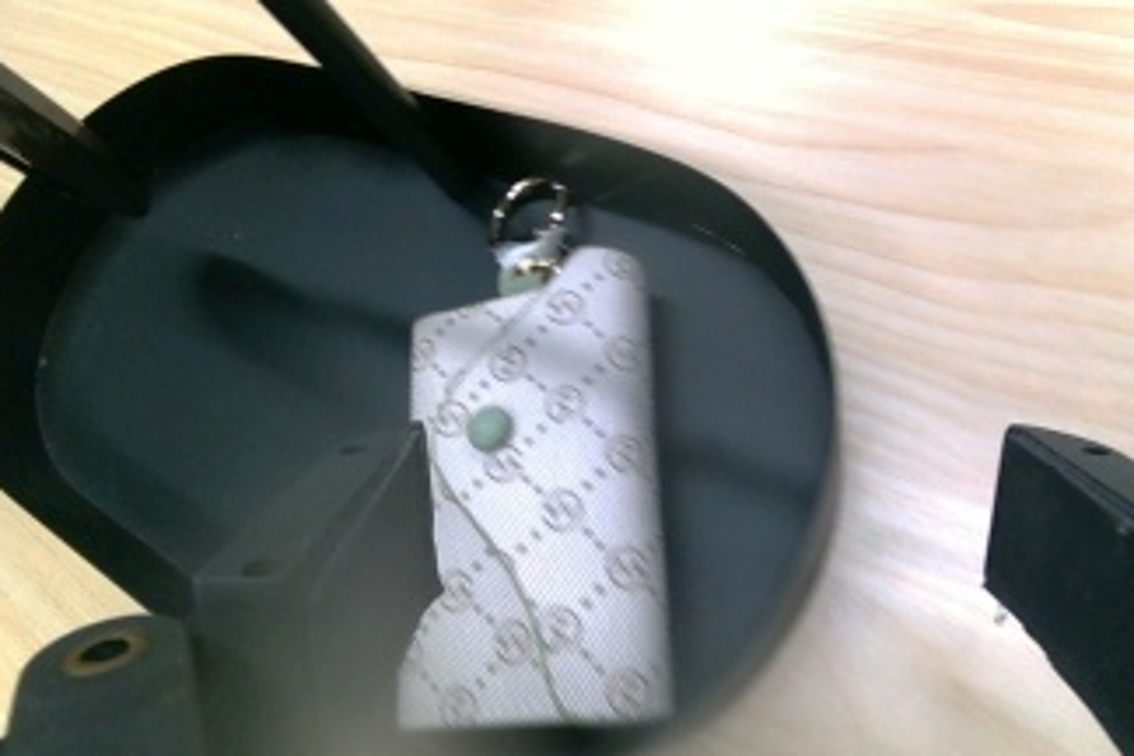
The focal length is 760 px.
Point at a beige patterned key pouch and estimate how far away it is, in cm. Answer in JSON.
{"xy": [537, 652], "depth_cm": 15.6}
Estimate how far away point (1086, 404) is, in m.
0.164
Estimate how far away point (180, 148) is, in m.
0.281
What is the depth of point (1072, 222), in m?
0.178
